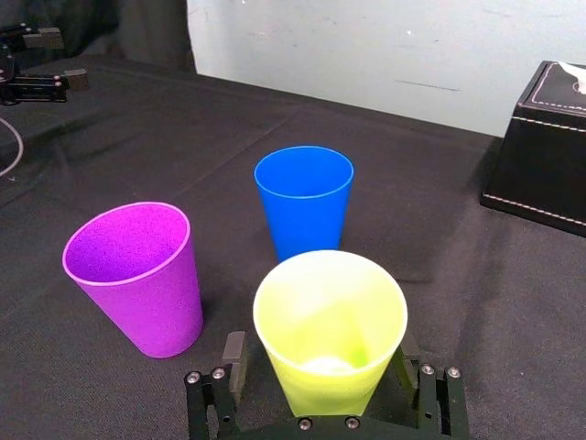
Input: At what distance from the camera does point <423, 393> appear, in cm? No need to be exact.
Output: Approximately 14 cm.
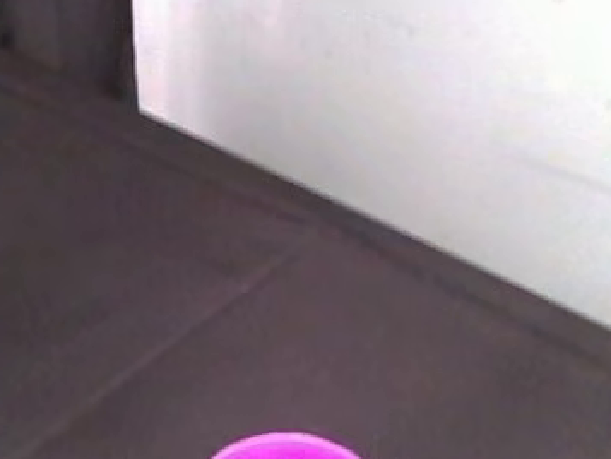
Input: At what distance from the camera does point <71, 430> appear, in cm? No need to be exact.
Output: Approximately 33 cm.
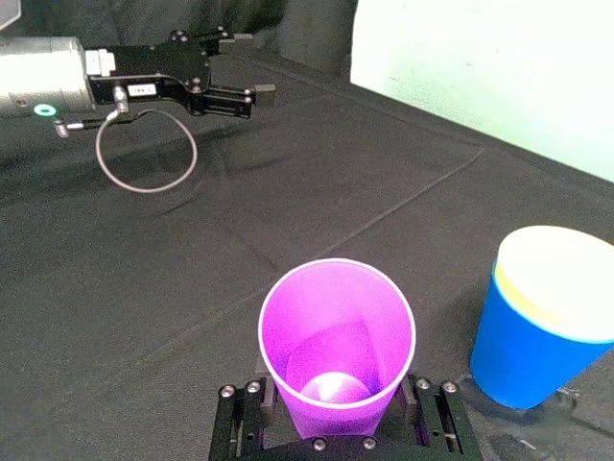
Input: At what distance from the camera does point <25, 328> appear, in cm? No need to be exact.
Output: Approximately 27 cm.
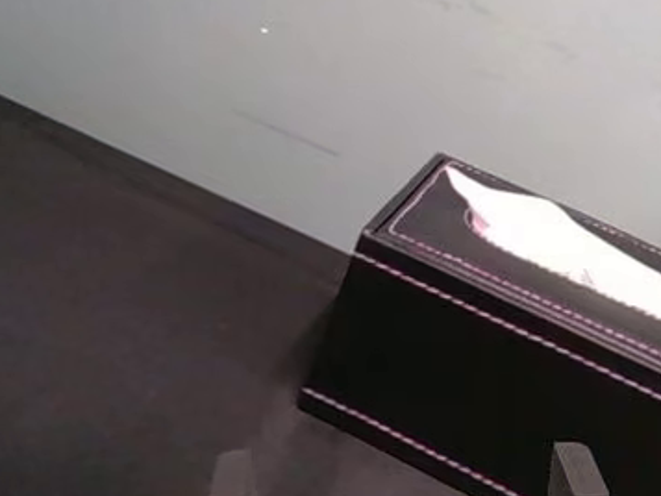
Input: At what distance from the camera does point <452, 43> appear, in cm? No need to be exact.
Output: Approximately 65 cm.
